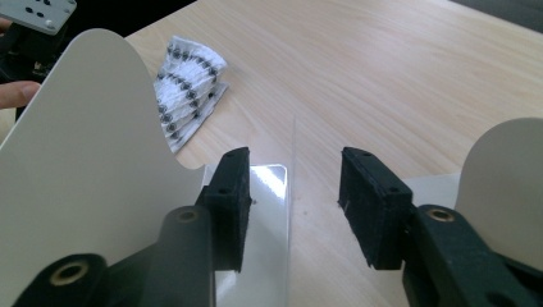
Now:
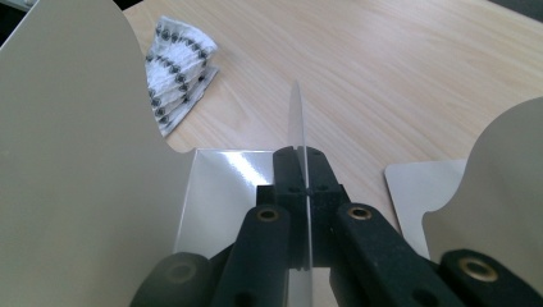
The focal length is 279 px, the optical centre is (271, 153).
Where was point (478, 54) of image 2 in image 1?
[484, 66]
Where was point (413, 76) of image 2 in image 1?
[420, 89]
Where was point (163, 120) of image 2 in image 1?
[174, 136]
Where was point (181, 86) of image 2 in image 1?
[191, 102]
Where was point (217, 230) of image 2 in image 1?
hidden
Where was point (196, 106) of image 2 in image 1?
[206, 122]
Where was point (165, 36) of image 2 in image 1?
[177, 54]
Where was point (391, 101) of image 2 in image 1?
[399, 114]
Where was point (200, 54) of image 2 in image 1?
[210, 71]
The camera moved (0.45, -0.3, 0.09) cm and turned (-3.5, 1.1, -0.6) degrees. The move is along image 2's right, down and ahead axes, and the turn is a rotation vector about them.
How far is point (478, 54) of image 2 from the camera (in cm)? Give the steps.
Match in image 1: (484, 66)
Lens distortion: small
With the camera's turn undone = (484, 66) rotated by (3.5, -1.1, 0.6) degrees = (481, 51)
Disparity in x = 481 - 478 = 3 px, too small to triangulate
Depth ≈ 31.1 cm
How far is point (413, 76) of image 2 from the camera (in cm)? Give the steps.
Match in image 1: (420, 89)
Lens distortion: small
With the camera's turn undone = (420, 89) rotated by (3.5, -1.1, 0.6) degrees = (416, 73)
Disparity in x = 416 - 413 = 3 px, too small to triangulate
Depth ≈ 30.3 cm
